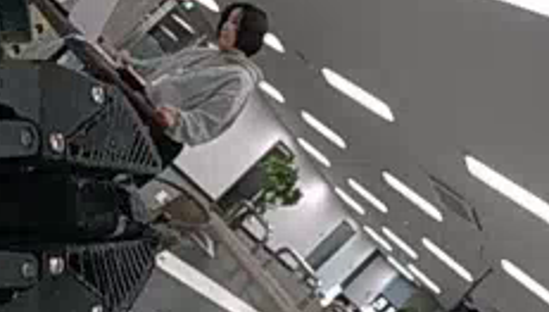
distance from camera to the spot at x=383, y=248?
Its depth is about 7.666 metres.

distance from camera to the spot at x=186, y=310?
Its depth is about 3.950 metres.

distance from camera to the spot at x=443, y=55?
Its depth is about 3.808 metres.

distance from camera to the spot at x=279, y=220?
Its depth is about 7.527 metres.

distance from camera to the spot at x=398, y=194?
Its depth is about 7.063 metres.

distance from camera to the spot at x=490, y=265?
Its depth is about 6.241 metres.

